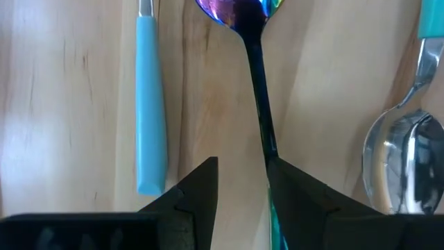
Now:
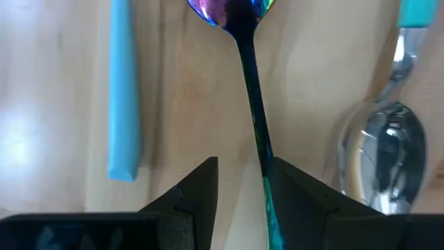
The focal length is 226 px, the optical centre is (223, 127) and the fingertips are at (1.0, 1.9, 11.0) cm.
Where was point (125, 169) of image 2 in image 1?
[154, 184]
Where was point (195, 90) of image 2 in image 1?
[218, 102]
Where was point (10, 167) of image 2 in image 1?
[37, 181]
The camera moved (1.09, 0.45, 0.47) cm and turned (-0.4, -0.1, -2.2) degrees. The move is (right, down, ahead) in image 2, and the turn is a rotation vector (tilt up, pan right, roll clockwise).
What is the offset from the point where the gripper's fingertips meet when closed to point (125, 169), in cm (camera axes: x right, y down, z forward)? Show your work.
Same point in image 1: (154, 184)
Lens distortion: small
Corrected for the turn = (154, 184) rotated by (0.4, 0.1, 2.2) degrees = (152, 180)
Shift in x = 152 - 125 = 27 px
Pixels from centre = 152 - 223 = -71 px
Depth = (focal length × move right - pixels from centre × move ahead) / shift = (226 × 1.09 - (-71) × 0.47) / 27 = (246.34 - (-33.37)) / 27 = 279.71 / 27 = 10.4 cm
Right of the camera = (x - centre x) × depth / focal length = (125 - 223) × 10.4 / 226 = -4.5 cm
Down from the camera = (y - centre y) × depth / focal length = (169 - 127) × 10.4 / 226 = 1.9 cm
From the fingertips = (right, down, depth) - fingertips = (-4.5, 1.9, 10.4) - (1.0, 1.9, 11.0) = (-5.5, 0.0, -0.6) cm
Is that point where the fingertips would close? no
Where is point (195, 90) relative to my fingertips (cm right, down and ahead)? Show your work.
Same point in image 1: (218, 102)
Lens distortion: small
Corrected for the turn = (218, 102) rotated by (0.4, 0.1, 2.2) degrees = (219, 100)
Shift in x = 219 - 195 = 24 px
Pixels from centre = 219 - 223 = -4 px
Depth = (focal length × move right - pixels from centre × move ahead) / shift = (226 × 1.09 - (-4) × 0.47) / 24 = (246.34 - (-1.88)) / 24 = 248.22 / 24 = 10.3 cm
Right of the camera = (x - centre x) × depth / focal length = (195 - 223) × 10.3 / 226 = -1.3 cm
Down from the camera = (y - centre y) × depth / focal length = (90 - 127) × 10.3 / 226 = -1.7 cm
From the fingertips = (right, down, depth) - fingertips = (-1.3, -1.7, 10.3) - (1.0, 1.9, 11.0) = (-2.3, -3.6, -0.7) cm
Is that point where the fingertips would close? no
